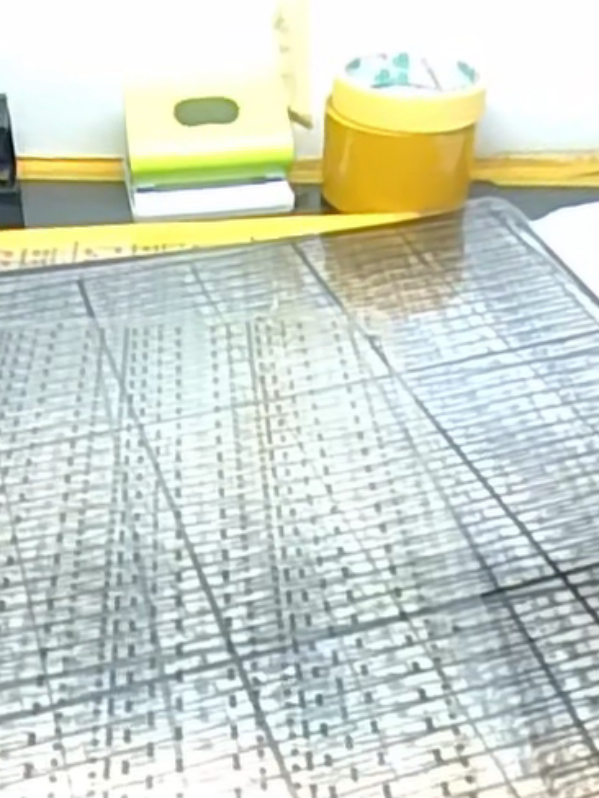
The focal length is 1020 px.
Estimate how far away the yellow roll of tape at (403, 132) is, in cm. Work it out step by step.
Opposite edges: (404, 50), (403, 213)
Actual size: about 9.7 cm
Size in the image = sqrt((404 - 403)^2 + (213 - 50)^2) = 163 px
Distance = focal length * actual size / size in the image = 1020 * 9.7 / 163 = 60.7 cm
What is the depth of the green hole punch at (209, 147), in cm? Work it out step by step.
Opposite edges: (125, 144), (294, 144)
Actual size: about 10.1 cm
Size in the image = 294 - 125 = 169 px
Distance = focal length * actual size / size in the image = 1020 * 10.1 / 169 = 61.0 cm
